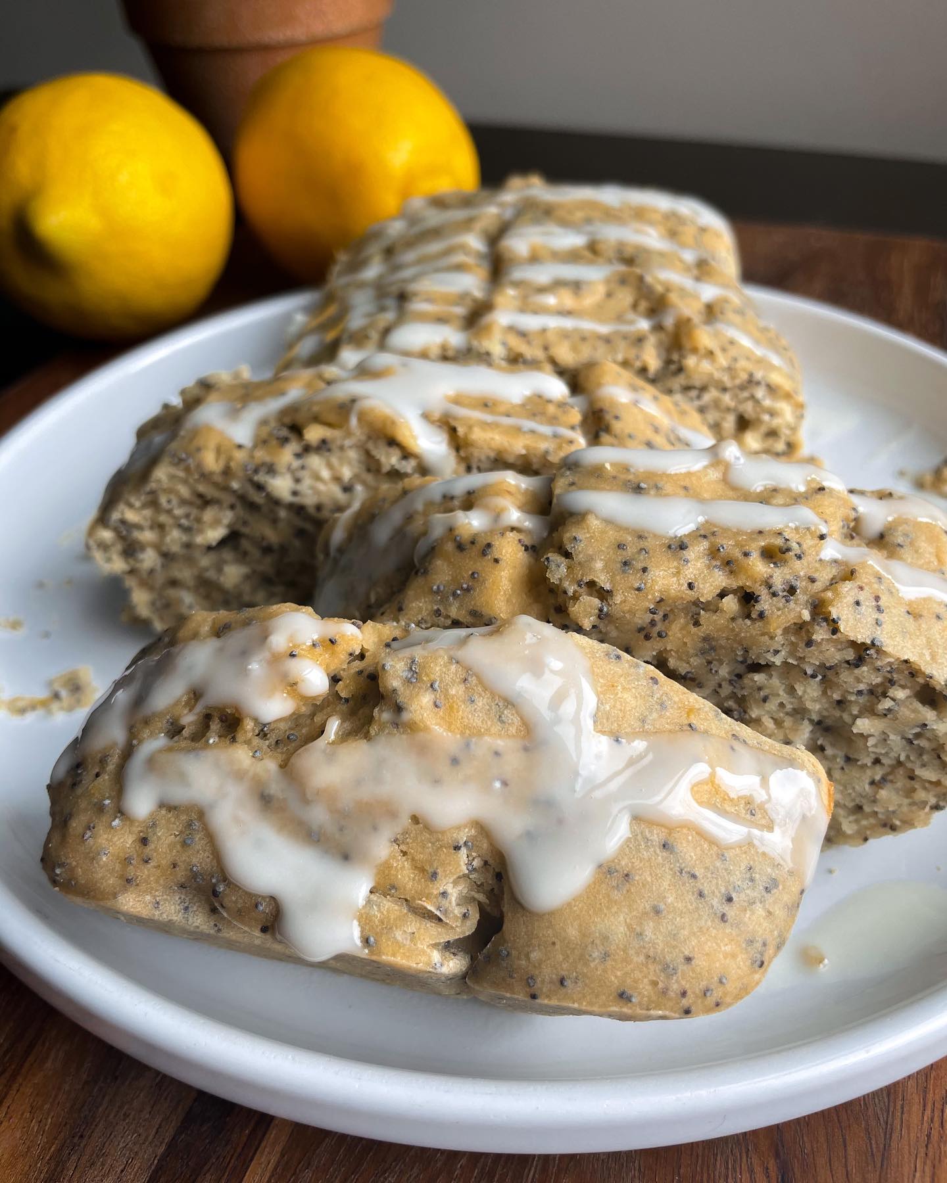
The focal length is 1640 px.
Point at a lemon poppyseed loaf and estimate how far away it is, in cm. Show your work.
Location: (439, 813)
Opposite edges: (60, 760), (812, 866)
Size in the image = √((812 - 60)² + (866 - 760)²) = 759 px
Real size ≈ 11.1 cm
Distance from the camera = focal length × real size / size in the image = 1640 × 11.1 / 759 = 24.0 cm
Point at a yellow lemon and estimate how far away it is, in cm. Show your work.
Location: (342, 150)
Opposite edges: (241, 202), (446, 98)
Size in the image = √((446 - 241)² + (202 - 98)²) = 230 px
Real size ≈ 6.0 cm
Distance from the camera = focal length × real size / size in the image = 1640 × 6.0 / 230 = 42.8 cm
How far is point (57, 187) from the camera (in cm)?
39.3
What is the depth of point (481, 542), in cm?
27.2
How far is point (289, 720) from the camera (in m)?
0.247
